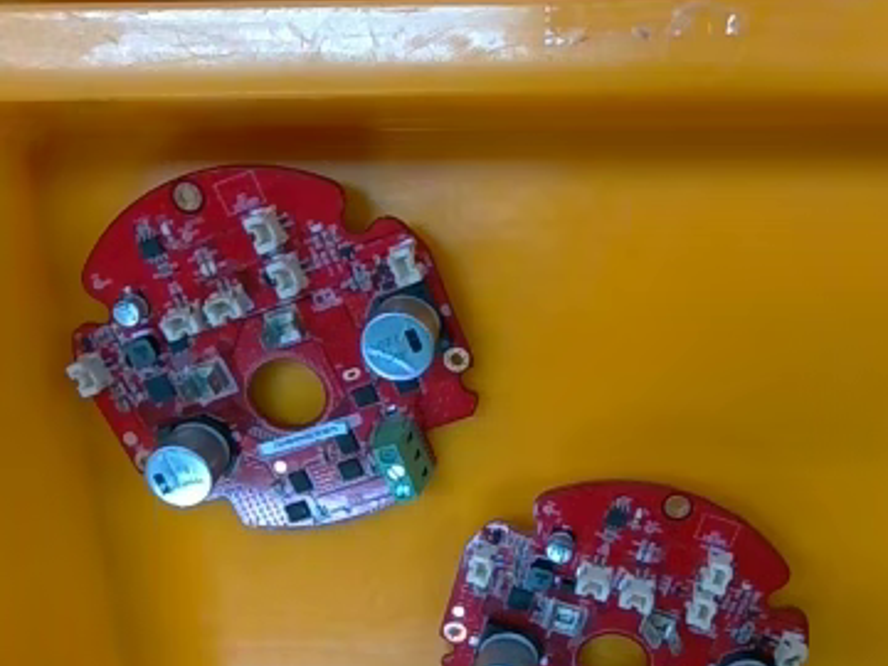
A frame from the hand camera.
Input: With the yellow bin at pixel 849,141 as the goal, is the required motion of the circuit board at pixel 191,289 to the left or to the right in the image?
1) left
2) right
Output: 2)
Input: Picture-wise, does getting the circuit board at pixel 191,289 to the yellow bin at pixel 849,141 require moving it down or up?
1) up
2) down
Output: 1)
